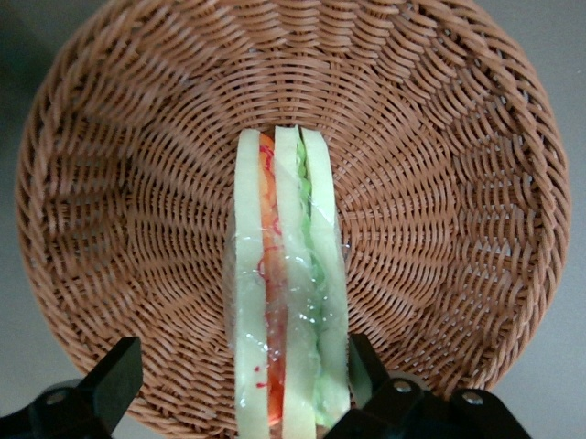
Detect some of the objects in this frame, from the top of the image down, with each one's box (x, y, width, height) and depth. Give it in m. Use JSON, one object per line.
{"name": "brown wicker basket", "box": [17, 0, 553, 438], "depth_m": 0.219}
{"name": "wrapped sandwich", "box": [225, 126, 125, 313], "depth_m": 0.153}

